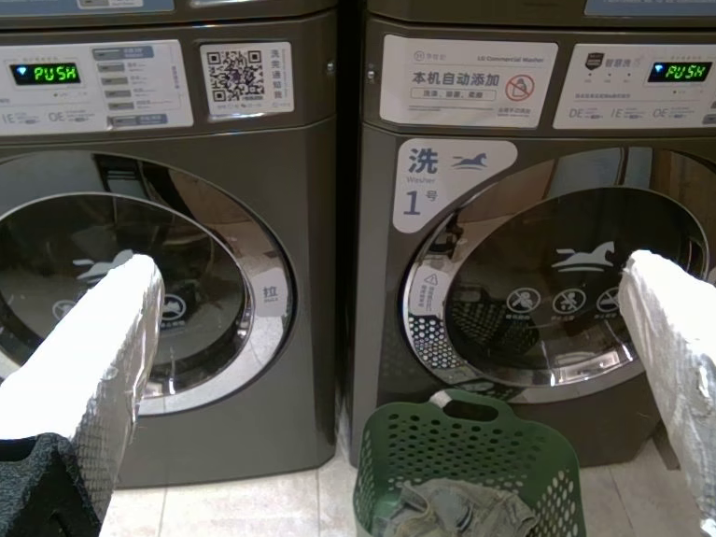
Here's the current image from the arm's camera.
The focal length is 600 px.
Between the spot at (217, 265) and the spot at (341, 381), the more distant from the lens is the spot at (341, 381).
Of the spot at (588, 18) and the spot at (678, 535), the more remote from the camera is the spot at (678, 535).
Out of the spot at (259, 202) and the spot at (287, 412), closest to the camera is the spot at (259, 202).
